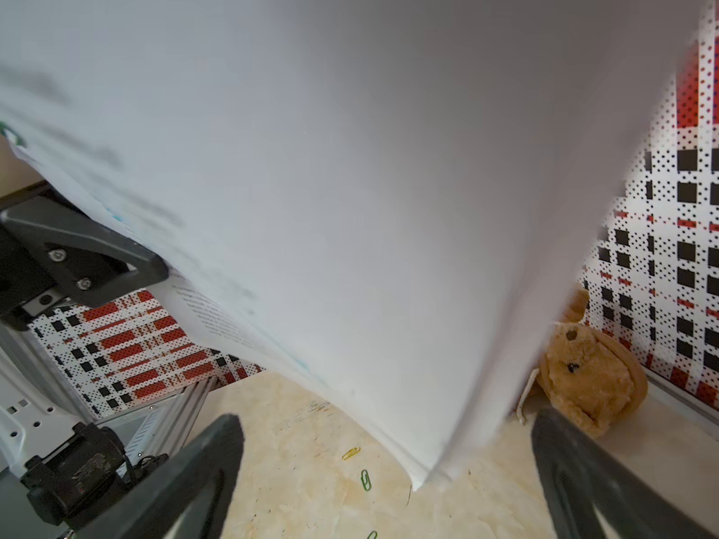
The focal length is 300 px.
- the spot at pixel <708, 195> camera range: 285 millimeters
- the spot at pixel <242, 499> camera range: 445 millimeters
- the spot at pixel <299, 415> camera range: 558 millimeters
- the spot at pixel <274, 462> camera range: 484 millimeters
